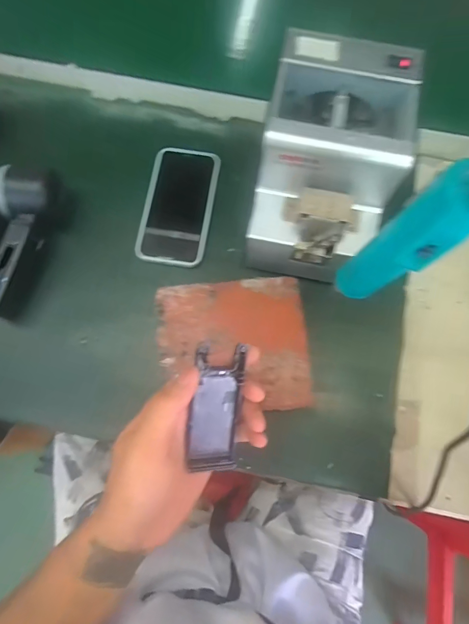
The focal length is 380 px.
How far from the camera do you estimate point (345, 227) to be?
1.133 feet

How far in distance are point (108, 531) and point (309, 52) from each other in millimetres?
412

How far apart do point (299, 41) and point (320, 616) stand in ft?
1.934

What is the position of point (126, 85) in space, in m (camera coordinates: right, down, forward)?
(-0.141, -0.296, 0.497)

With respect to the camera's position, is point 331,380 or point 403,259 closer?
point 403,259

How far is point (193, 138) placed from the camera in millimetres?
466

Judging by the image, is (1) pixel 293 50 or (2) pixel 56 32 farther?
(2) pixel 56 32

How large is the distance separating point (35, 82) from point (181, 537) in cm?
59.1

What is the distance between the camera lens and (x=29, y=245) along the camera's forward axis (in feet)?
1.323

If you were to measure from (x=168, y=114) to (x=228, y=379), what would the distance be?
35.9cm

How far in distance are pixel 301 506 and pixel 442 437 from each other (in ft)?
0.749

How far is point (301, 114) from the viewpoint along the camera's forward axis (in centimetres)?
38.5

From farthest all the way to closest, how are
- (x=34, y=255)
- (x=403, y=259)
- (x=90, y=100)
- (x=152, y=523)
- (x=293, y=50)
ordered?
(x=90, y=100) > (x=34, y=255) > (x=293, y=50) > (x=152, y=523) > (x=403, y=259)

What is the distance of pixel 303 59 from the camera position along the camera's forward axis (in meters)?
0.332

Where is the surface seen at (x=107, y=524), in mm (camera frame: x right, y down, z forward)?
(-86, 144, 257)

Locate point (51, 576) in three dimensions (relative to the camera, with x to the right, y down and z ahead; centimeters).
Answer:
(-13.2, 19.2, 27.6)

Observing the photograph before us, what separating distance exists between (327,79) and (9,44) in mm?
597

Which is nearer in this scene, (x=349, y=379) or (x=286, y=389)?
(x=286, y=389)

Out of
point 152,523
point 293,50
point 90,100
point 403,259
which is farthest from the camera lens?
point 90,100

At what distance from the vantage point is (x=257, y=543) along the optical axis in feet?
1.597

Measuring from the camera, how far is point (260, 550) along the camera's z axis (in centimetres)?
48.0

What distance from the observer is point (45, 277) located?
42.4 centimetres

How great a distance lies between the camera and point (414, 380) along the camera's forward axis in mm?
400
